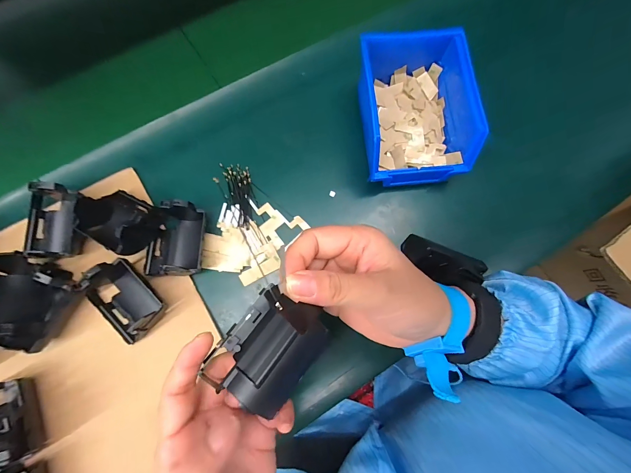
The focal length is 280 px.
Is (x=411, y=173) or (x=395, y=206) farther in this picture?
(x=395, y=206)

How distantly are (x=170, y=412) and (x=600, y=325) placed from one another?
0.999 ft

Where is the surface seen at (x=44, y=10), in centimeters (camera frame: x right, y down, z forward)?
(-34.3, -28.6, 36.0)

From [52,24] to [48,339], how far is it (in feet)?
1.301

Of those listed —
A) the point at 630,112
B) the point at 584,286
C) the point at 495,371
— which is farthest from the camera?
the point at 630,112

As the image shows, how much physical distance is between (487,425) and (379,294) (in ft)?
0.439

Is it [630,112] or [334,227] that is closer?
[334,227]

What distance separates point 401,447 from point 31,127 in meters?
0.620

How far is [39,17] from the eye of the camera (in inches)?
14.27

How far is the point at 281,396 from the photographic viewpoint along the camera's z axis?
17.2 cm

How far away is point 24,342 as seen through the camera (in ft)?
0.814

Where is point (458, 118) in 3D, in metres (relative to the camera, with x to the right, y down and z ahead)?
(0.150, -0.124, 0.298)

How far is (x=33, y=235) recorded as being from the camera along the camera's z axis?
0.285m

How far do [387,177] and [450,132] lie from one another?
9.7 centimetres

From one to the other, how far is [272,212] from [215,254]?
0.074 meters

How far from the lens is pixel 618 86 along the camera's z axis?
1.835ft

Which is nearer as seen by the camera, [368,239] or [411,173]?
[368,239]

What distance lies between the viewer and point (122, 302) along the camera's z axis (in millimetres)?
281

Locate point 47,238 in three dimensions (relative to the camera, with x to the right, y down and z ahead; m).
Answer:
(-0.271, 0.002, 0.287)

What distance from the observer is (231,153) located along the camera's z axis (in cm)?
32.3

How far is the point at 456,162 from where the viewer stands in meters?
0.300

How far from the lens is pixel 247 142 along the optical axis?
1.079 ft

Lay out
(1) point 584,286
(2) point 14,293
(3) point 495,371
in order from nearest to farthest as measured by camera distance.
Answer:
(3) point 495,371 → (2) point 14,293 → (1) point 584,286
